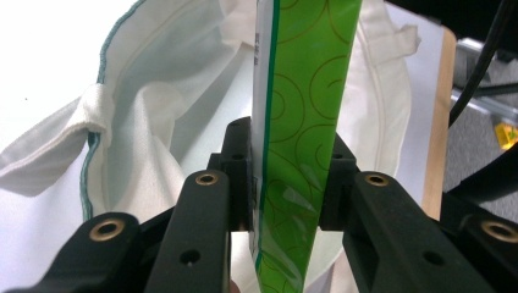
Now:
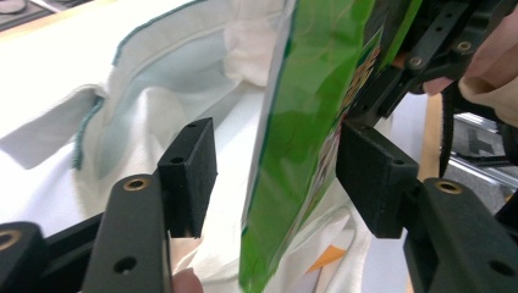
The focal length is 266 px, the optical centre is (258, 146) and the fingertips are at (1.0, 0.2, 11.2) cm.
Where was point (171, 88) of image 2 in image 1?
[167, 78]
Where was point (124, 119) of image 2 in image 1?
[123, 131]
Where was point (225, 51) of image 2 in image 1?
[221, 16]
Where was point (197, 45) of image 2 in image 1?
[189, 17]
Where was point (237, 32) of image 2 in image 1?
out of view
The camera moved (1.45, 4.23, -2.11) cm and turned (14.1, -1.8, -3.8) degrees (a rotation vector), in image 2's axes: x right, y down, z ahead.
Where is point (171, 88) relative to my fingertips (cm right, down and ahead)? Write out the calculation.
In image 1: (167, 78)
Lens distortion: small
Without the rotation = (167, 78) rotated by (-14.1, 1.8, 3.8) degrees = (181, 140)
Shift in y = 140 - 88 = 52 px
Pixels from centre = 140 - 146 = -6 px
Depth = (focal length * move down - pixels from centre * move ahead) / shift = (266 * 4.23 - (-6) * (-2.11)) / 52 = (1125.18 - 12.66) / 52 = 1112.52 / 52 = 21.4 cm
Right of the camera = (x - centre x) * depth / focal length = (171 - 258) * 21.4 / 266 = -7.0 cm
Down from the camera = (y - centre y) * depth / focal length = (88 - 146) * 21.4 / 266 = -4.7 cm
From the fingertips = (right, down, depth) - fingertips = (-7.0, -4.7, 21.4) - (1.0, 0.2, 11.2) = (-8.0, -4.9, 10.2) cm
Is that point where the fingertips would close? no
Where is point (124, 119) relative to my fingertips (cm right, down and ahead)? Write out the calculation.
In image 1: (123, 131)
Lens distortion: small
Without the rotation = (123, 131) rotated by (-14.1, 1.8, 3.8) degrees = (131, 188)
Shift in y = 188 - 119 = 69 px
Pixels from centre = 188 - 146 = 42 px
Depth = (focal length * move down - pixels from centre * move ahead) / shift = (266 * 4.23 - 42 * (-2.11)) / 69 = (1125.18 - (-88.62)) / 69 = 1213.8 / 69 = 17.6 cm
Right of the camera = (x - centre x) * depth / focal length = (124 - 258) * 17.6 / 266 = -8.9 cm
Down from the camera = (y - centre y) * depth / focal length = (119 - 146) * 17.6 / 266 = -1.8 cm
From the fingertips = (right, down, depth) - fingertips = (-8.9, -1.8, 17.6) - (1.0, 0.2, 11.2) = (-9.9, -2.0, 6.4) cm
Is that point where the fingertips would close? no
